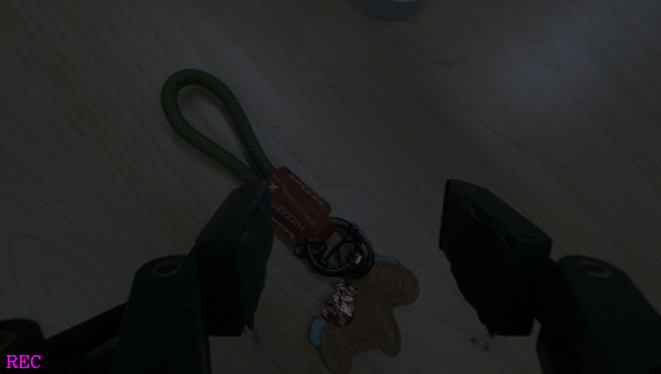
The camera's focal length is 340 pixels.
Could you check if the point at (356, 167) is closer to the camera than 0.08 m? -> no
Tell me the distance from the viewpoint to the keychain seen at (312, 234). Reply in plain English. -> In camera coordinates, the keychain seen at (312, 234) has a depth of 0.154 m.
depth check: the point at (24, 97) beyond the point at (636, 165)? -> no
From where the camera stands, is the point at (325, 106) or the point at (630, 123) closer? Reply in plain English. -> Comparing the point at (325, 106) and the point at (630, 123), the smaller distance from the camera belongs to the point at (325, 106).
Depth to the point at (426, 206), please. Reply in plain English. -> The z-distance from the camera to the point at (426, 206) is 0.180 m.
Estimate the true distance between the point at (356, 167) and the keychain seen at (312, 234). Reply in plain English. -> The vector from the point at (356, 167) to the keychain seen at (312, 234) has a length of 0.044 m.
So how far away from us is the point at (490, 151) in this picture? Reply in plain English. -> Measured from the camera, the point at (490, 151) is 0.195 m away.
